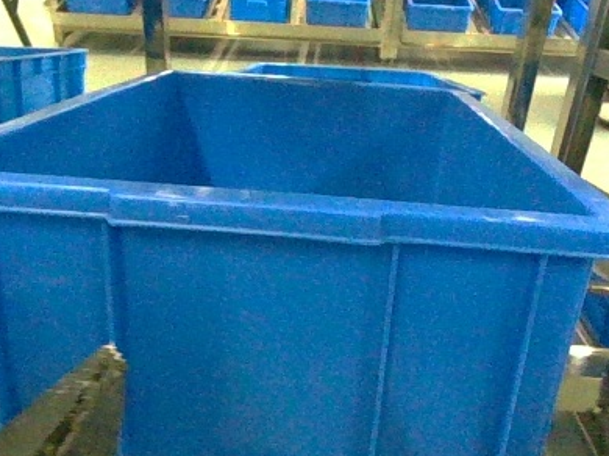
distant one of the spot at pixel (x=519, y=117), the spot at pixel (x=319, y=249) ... The spot at pixel (x=519, y=117)
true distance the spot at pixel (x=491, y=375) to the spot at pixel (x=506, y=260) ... 66 mm
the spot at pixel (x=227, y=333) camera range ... 312 mm
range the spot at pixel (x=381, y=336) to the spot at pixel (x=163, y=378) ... 116 mm
